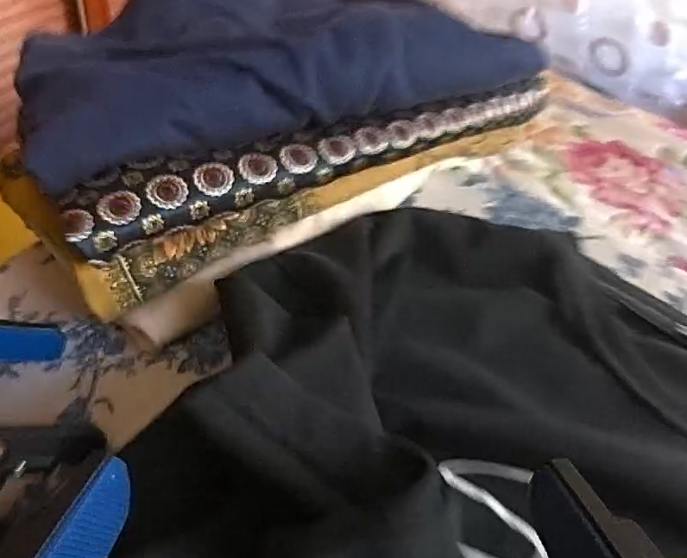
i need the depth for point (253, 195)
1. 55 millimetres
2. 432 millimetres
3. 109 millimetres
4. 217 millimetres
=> 4
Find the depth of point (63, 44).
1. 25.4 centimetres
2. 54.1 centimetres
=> 1
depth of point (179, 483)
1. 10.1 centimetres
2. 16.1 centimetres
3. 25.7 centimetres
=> 2
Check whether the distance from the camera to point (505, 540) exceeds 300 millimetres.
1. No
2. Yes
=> 1
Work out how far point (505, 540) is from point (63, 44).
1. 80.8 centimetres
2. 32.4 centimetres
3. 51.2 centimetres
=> 2
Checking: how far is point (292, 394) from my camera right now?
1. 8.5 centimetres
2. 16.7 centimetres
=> 2
